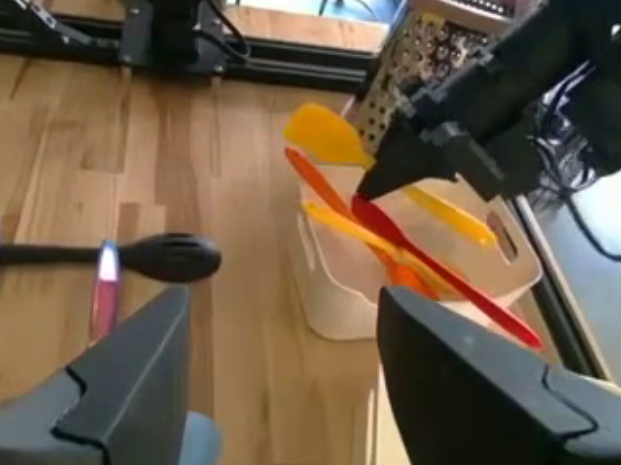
Prompt: How far does the camera sit from pixel (452,193)?
[a] 0.375 m
[b] 1.770 m
[c] 1.055 m
[d] 0.629 m
Response: [d]

Prompt: Find the real distance, not the image one, between pixel (298,26) and pixel (232,281).
[a] 0.117 m
[b] 0.231 m
[c] 0.455 m
[d] 0.060 m
Response: [c]

Prompt: How much greater is the camera distance to pixel (376,115) than to pixel (561,115)?
[a] 0.336 m
[b] 0.199 m
Response: [b]

Prompt: Could you work out the distance between pixel (213,94) and pixel (376,115)?
[a] 0.045 m
[b] 0.201 m
[c] 0.095 m
[d] 0.021 m
Response: [b]

Prompt: Pixel (308,0) from pixel (561,115), distance?
[a] 1.074 m
[b] 4.505 m
[c] 9.226 m
[d] 2.199 m
Response: [d]

